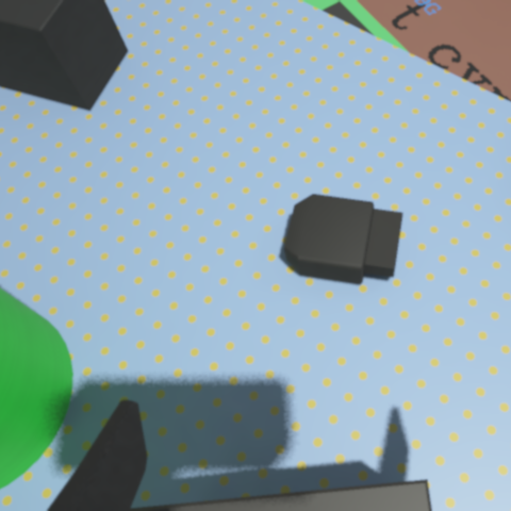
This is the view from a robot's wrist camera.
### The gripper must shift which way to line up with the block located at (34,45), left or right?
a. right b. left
b. left

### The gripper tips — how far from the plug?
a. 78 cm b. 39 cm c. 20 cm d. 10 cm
d. 10 cm

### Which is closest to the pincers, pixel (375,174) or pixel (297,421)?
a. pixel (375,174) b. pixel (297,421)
b. pixel (297,421)

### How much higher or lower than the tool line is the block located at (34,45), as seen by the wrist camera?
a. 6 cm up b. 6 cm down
a. 6 cm up

